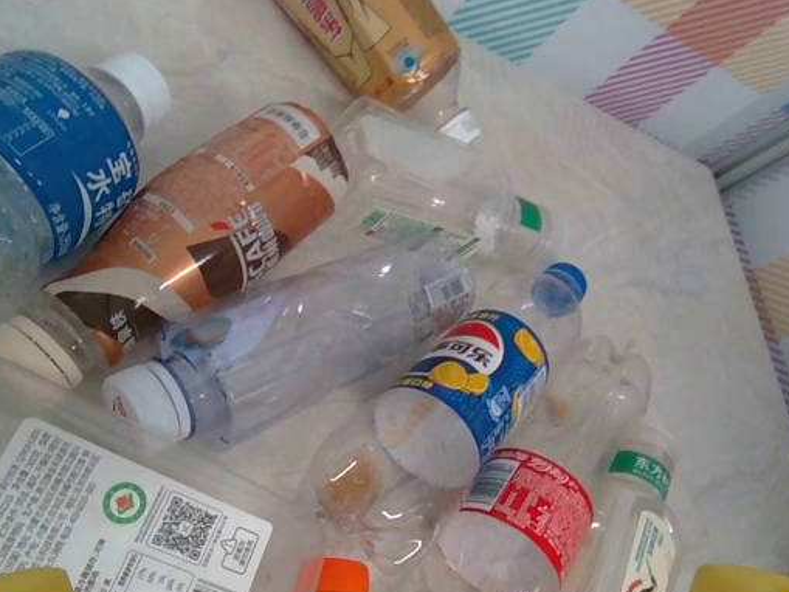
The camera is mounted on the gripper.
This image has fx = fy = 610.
Does the white cap @ (144, 394) or the blue-labelled bottle @ (396, 468) sit farther from the camera?
blue-labelled bottle
Set the gripper width for the white cap @ (144, 394): how wide is it (inches)? Number only.
0.8
Whats the length of the white cap @ (144, 394)
(Unit: inches) Number only.
1.2
